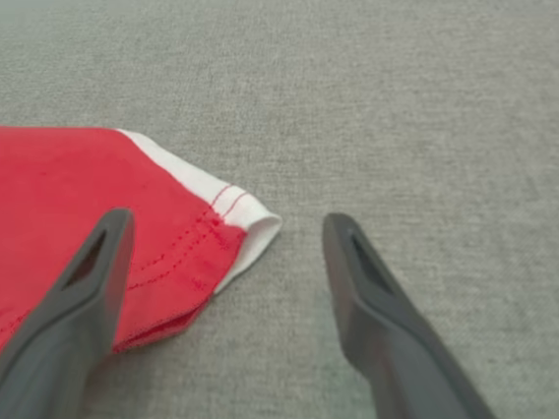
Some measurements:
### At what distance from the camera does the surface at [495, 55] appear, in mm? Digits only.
192

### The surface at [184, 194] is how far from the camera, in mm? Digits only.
150

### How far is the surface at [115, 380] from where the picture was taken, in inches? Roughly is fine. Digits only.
4

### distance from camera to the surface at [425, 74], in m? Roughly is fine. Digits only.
0.19

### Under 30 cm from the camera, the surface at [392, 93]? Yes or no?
yes

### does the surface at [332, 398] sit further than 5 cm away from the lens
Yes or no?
yes

